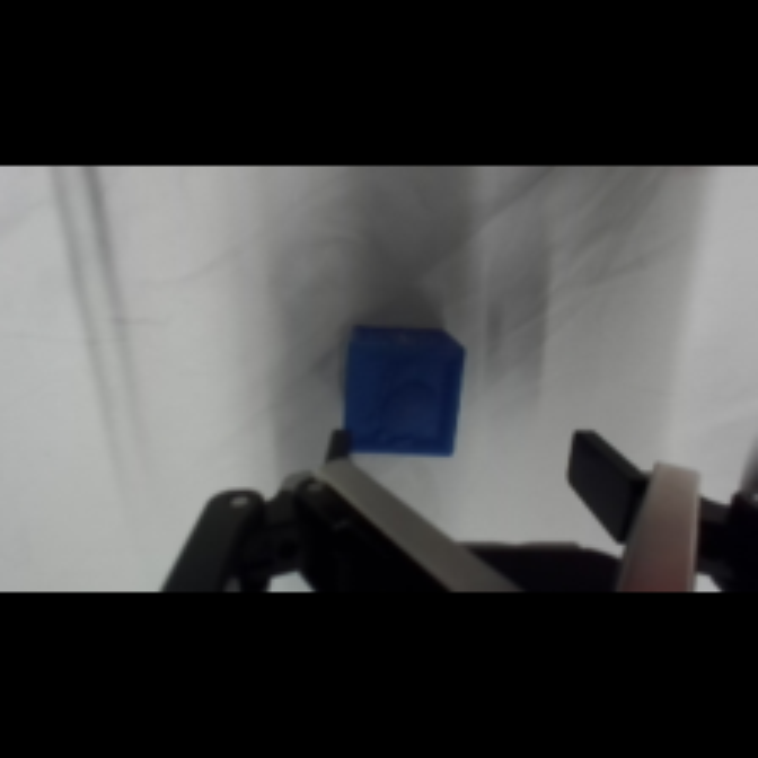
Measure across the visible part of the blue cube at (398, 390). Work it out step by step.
Actual size: about 5.4 cm
Edges: (348, 388), (459, 394)
Size in the image = sqrt((459 - 348)^2 + (394 - 388)^2) = 111 px
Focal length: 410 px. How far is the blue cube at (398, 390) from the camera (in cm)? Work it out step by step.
Depth = focal length * actual size / size in the image = 410 * 5.4 / 111 = 19.9 cm
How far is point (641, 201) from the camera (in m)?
0.222
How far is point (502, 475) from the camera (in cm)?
26.3
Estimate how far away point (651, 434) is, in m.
0.259
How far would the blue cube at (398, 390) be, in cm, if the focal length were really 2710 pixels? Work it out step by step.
Depth = focal length * actual size / size in the image = 2710 * 5.4 / 111 = 131.8 cm
